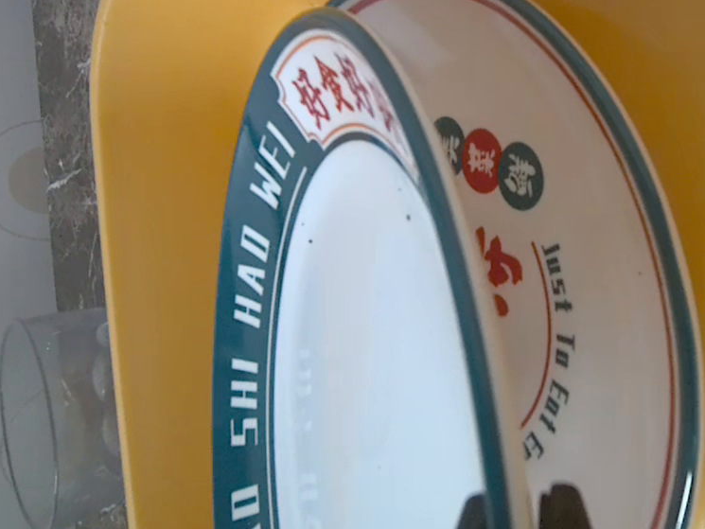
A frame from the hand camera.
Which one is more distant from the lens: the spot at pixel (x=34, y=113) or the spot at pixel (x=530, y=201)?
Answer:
spot at pixel (x=34, y=113)
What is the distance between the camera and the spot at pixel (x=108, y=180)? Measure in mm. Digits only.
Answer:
266
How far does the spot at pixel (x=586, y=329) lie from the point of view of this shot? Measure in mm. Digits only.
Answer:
130
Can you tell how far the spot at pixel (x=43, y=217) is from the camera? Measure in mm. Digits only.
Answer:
685
